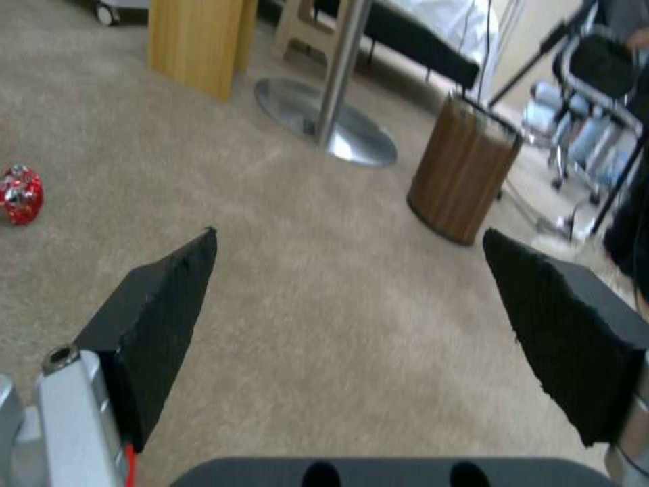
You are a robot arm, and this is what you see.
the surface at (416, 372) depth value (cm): 52.6
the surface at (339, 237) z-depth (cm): 72.2
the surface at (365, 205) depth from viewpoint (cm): 87.3
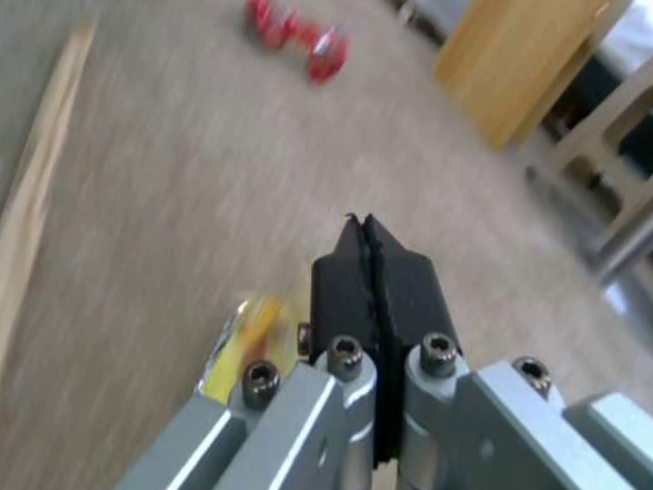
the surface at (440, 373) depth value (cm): 9.0
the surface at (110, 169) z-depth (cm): 25.7
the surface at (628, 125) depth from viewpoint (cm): 151.8
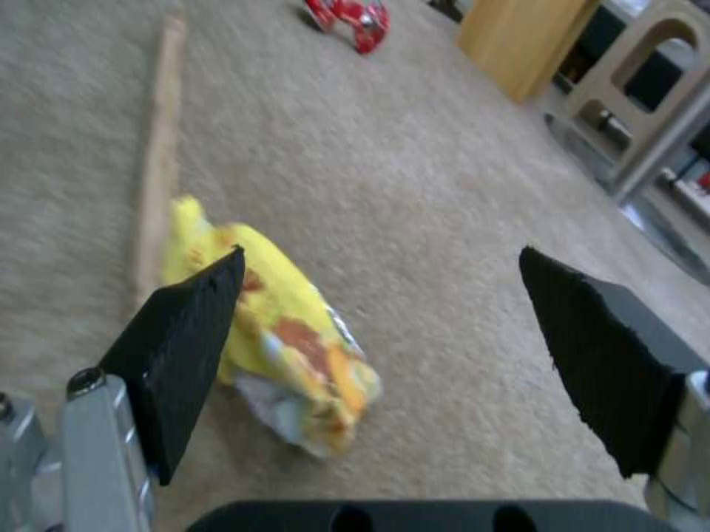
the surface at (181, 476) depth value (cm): 13.4
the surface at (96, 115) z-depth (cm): 20.5
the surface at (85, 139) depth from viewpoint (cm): 19.3
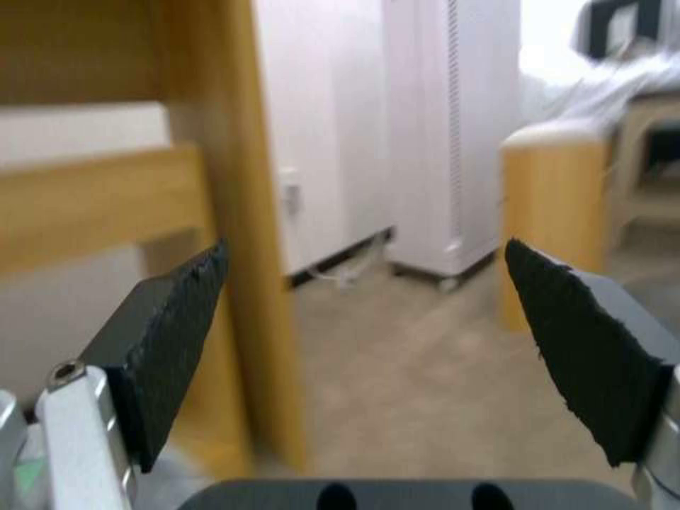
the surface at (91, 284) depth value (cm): 91.5
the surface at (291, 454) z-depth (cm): 61.7
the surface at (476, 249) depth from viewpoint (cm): 119.4
